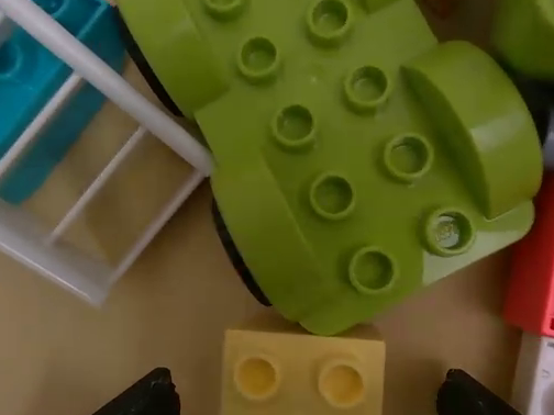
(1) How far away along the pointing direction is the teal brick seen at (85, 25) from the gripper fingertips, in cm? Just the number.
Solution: 3.9
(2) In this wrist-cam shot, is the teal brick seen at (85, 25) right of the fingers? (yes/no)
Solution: No.
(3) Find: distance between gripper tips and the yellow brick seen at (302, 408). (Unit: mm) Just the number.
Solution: 8
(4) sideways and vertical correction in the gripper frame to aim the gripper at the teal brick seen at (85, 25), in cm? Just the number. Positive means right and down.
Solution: -5.1, -7.4
